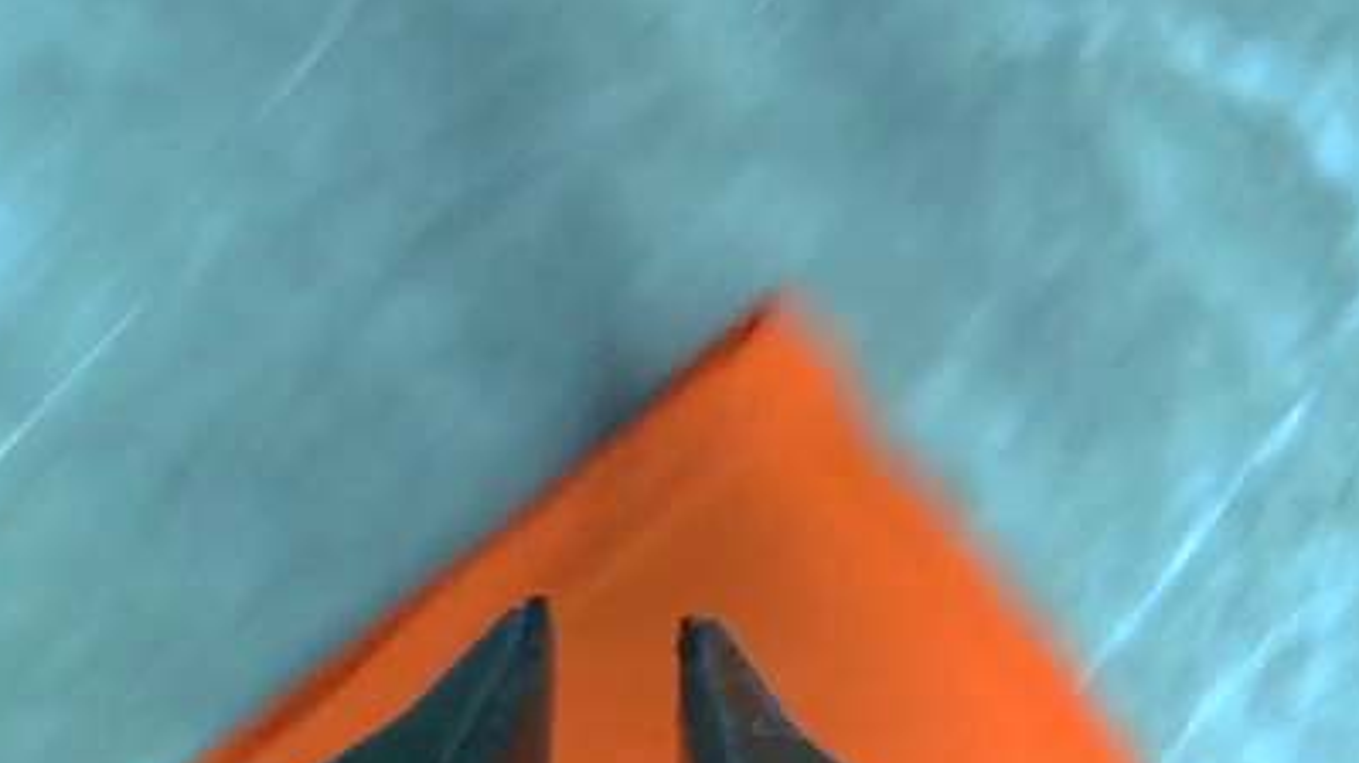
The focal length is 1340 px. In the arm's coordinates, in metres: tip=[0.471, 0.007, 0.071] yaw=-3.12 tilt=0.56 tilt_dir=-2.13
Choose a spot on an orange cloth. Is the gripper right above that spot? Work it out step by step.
Orange cloth: pixel (744, 509)
Going straight down, the gripper lands at: (508, 459)
Gap right in the picture ≈ 0.037 m
Gap up in the picture ≈ -0.012 m
Picture right, in the arm's axes = (cos(yaw), sin(yaw)) = (cos(-3.12), sin(-3.12)) = (-1.000, -0.022)
Picture up, in the arm's axes = (-sin(yaw), cos(yaw)) = (0.022, -1.000)
Move = gap right * picture right + gap up * picture up = 0.037 * (-1.000, -0.022) + (-0.012) * (0.022, -1.000) = (-0.037, 0.011) m
Goal = tip + move = (0.471, 0.007) + (-0.037, 0.011) = (0.434, 0.018) m
Length of the move = sqrt((-0.037)^2 + 0.011^2) = 0.039 m
Lined up (within 0.02 m)? 0.039 >= 0.02, so no
